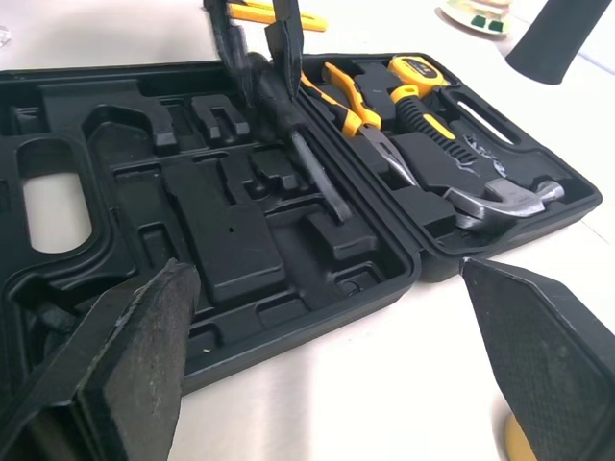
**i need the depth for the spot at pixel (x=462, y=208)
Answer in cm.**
The camera is 24.3 centimeters from the spot at pixel (x=462, y=208).

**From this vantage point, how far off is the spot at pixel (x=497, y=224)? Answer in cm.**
I'd estimate 24.0 centimeters.

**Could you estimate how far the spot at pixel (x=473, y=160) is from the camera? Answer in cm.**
27.3 centimeters.

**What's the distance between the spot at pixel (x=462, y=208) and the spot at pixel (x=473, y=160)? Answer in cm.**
Around 5.3 centimeters, point to point.

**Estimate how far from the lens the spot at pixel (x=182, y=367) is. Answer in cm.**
Around 8.5 centimeters.

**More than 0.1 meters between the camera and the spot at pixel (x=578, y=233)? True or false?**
True.

